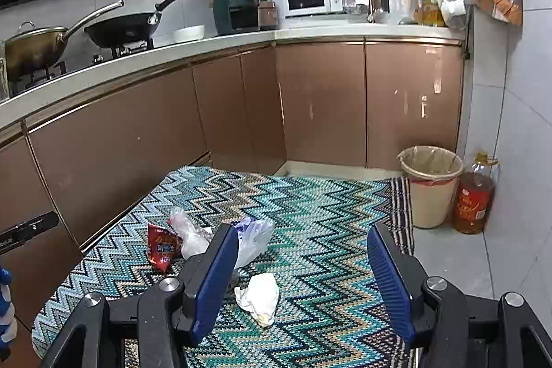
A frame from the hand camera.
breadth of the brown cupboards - 17 inches
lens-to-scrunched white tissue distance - 13 inches
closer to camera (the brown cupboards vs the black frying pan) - the black frying pan
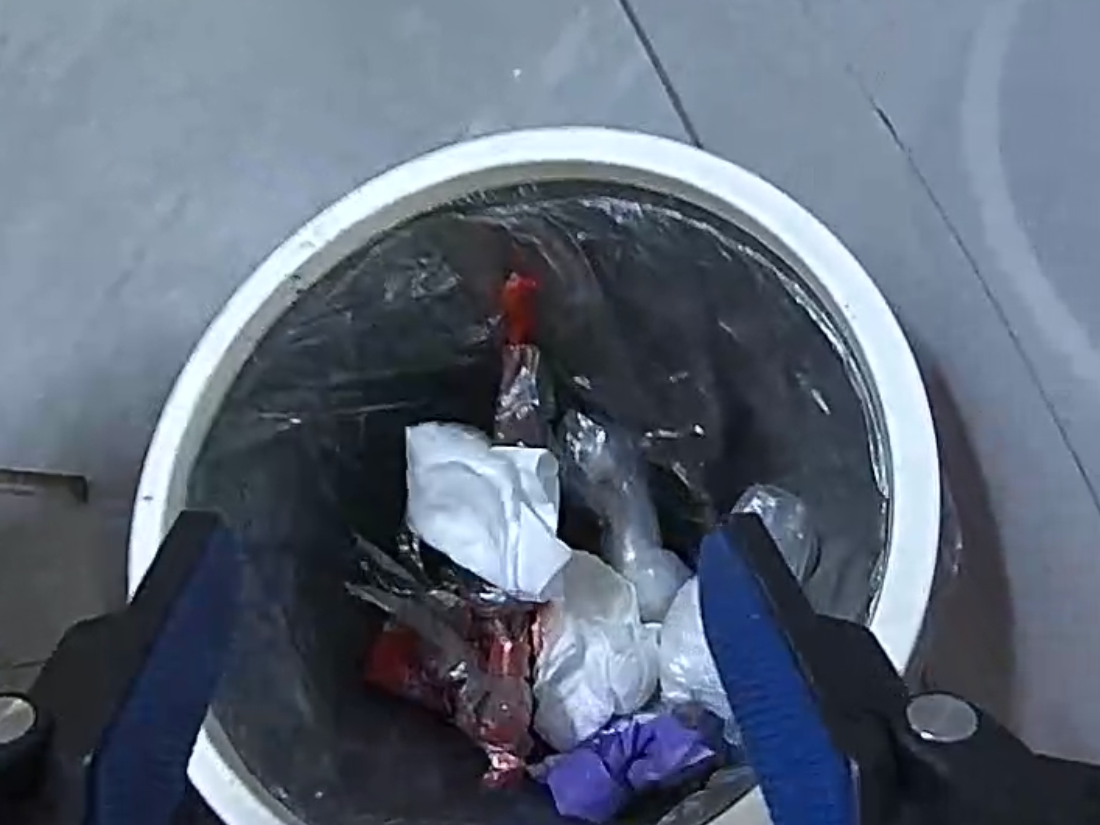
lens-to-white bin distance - 13 inches
